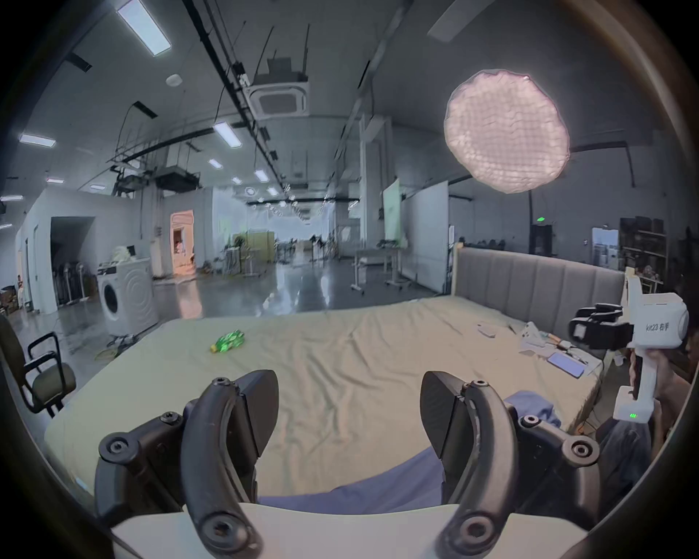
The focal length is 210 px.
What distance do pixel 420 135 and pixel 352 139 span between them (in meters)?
2.685

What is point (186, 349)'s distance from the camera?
68.6 cm

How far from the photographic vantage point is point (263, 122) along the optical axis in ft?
17.187

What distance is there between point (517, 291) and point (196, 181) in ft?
27.309

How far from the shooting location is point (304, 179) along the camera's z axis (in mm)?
7327

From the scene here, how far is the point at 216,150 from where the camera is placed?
5372mm

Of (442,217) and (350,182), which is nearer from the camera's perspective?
(442,217)

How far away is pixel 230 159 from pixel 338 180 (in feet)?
13.490

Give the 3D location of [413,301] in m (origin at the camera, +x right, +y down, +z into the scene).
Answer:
(0.432, 0.144, 1.366)

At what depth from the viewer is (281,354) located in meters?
0.732

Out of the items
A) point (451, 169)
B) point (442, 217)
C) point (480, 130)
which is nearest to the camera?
point (480, 130)

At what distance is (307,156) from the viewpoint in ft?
23.287

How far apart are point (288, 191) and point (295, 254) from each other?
255.4 cm

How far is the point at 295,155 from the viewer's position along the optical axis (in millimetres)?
7018

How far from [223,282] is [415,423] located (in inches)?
210.92

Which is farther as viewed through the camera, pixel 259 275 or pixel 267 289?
pixel 259 275

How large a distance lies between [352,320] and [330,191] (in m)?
7.342

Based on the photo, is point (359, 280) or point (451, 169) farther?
point (451, 169)

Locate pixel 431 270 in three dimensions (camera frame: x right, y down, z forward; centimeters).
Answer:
(141.2, -16.4, 342.5)

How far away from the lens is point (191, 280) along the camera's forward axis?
4.841 m

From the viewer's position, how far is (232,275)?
5.416 meters

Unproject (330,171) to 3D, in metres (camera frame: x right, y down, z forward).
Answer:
(-0.742, -4.220, 7.349)

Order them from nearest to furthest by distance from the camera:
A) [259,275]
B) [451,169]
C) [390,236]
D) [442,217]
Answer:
[442,217], [390,236], [259,275], [451,169]
